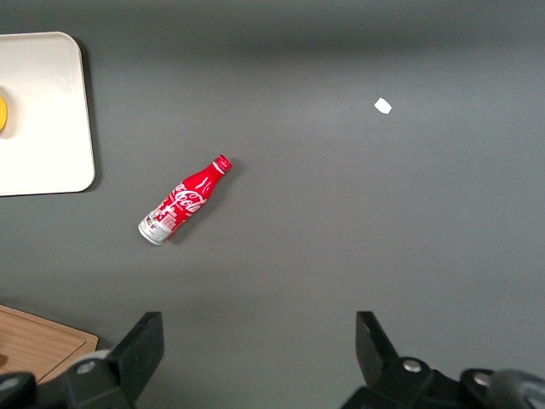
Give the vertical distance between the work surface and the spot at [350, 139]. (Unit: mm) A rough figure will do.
0 millimetres

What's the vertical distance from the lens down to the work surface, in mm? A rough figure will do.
590 millimetres

